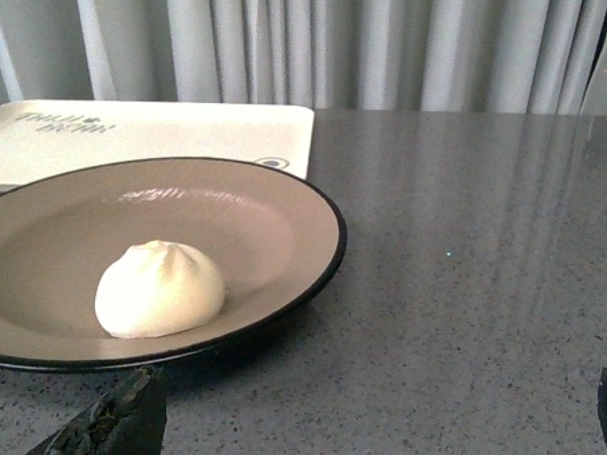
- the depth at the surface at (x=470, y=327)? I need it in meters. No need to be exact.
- Around 0.30 meters.
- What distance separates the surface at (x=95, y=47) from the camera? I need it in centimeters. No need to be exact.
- Around 70 centimeters.
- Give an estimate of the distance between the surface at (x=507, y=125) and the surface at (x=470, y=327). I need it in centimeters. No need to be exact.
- Around 46 centimeters.
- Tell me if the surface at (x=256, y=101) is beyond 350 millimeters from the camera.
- Yes.
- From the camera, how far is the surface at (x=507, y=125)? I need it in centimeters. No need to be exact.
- Around 68 centimeters.
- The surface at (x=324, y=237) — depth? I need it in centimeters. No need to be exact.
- Around 30 centimeters.
